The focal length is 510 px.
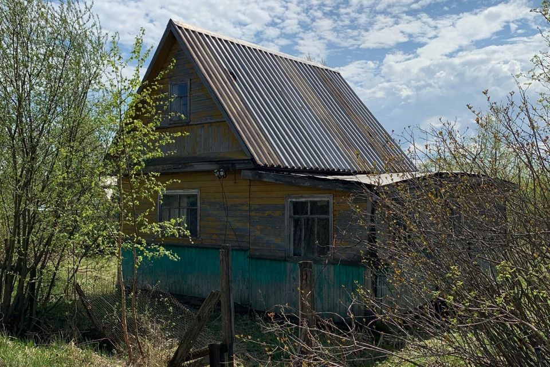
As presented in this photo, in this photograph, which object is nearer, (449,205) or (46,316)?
(449,205)

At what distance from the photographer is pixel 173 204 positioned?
1296cm

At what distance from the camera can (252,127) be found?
1188cm

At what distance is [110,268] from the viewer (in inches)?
583

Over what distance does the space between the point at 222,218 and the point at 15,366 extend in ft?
18.3

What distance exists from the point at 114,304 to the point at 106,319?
111cm

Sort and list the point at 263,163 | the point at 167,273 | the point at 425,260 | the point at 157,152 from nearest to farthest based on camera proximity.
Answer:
the point at 425,260 → the point at 157,152 → the point at 263,163 → the point at 167,273

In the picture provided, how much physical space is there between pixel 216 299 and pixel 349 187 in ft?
11.9

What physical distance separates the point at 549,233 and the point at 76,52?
29.6 feet

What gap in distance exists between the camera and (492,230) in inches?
188

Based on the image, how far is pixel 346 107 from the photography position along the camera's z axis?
16.8 m

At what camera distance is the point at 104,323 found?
887 cm

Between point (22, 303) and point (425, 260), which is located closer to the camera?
point (425, 260)

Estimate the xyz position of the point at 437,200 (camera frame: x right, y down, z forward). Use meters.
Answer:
(1.68, 0.17, 5.30)

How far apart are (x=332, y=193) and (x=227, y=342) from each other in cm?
413

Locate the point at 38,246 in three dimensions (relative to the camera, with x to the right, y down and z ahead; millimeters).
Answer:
(-4560, 1219, 9891)

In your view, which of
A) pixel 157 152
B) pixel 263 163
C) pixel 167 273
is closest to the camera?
pixel 157 152

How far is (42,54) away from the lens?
386 inches

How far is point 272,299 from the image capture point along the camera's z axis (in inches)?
422

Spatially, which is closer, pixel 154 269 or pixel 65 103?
pixel 65 103

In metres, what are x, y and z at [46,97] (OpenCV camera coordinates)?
(-4.33, -1.63, 9.71)

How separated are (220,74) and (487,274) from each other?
9307mm

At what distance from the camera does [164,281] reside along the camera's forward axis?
1295cm
